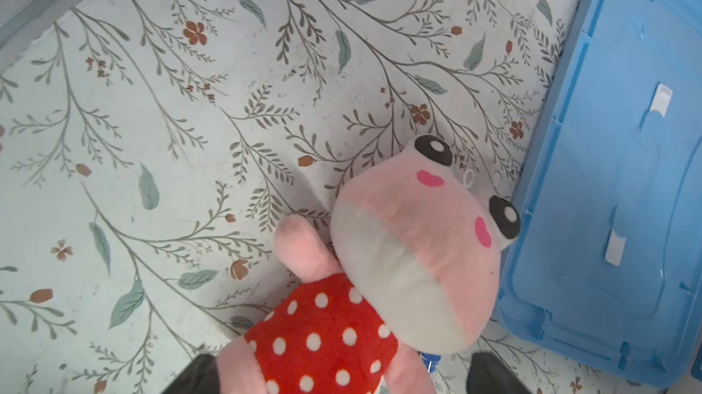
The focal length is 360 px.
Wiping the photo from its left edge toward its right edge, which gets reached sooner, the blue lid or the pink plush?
the pink plush
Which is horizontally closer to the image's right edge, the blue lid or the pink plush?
the blue lid
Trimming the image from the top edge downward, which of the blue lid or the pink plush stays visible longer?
the pink plush
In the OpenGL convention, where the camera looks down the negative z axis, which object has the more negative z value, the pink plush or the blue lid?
the blue lid
